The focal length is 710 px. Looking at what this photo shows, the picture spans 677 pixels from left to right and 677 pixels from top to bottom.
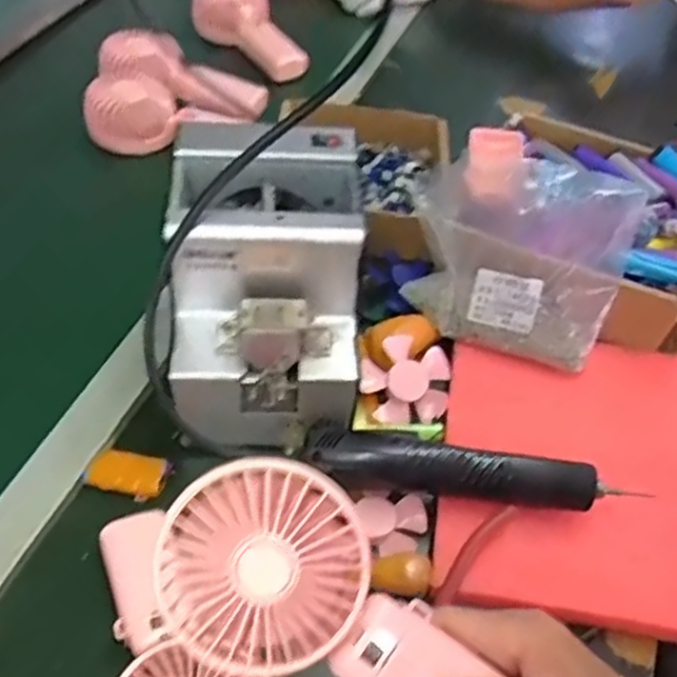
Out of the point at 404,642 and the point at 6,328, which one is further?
the point at 6,328

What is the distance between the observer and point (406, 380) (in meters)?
0.55

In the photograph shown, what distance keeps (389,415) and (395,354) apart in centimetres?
4.8

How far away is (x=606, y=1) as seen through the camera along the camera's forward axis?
3.196 feet

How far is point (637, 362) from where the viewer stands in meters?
0.58

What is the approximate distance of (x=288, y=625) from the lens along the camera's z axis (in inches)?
10.85

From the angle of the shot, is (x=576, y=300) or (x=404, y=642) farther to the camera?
(x=576, y=300)

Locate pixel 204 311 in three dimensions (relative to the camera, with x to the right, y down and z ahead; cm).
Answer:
(-9.0, -1.4, 48.7)

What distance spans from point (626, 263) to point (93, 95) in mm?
530

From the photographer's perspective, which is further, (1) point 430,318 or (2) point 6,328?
(2) point 6,328

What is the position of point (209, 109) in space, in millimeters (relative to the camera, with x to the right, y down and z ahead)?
(-134, -226, 801)

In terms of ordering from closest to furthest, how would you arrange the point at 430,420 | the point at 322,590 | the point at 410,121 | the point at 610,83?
the point at 322,590
the point at 430,420
the point at 410,121
the point at 610,83

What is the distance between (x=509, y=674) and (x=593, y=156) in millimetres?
532

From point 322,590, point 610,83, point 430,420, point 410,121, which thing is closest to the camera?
point 322,590

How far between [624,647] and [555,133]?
1.588 feet

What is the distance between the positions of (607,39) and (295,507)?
2.873ft

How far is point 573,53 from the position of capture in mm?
987

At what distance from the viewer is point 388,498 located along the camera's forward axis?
481 millimetres

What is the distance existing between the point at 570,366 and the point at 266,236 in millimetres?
261

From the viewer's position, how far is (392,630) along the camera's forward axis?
28.8cm

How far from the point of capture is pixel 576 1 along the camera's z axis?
3.268 ft

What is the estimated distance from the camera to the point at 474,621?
1.000 ft

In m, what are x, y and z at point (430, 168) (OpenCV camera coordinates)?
(0.089, -0.156, 0.742)
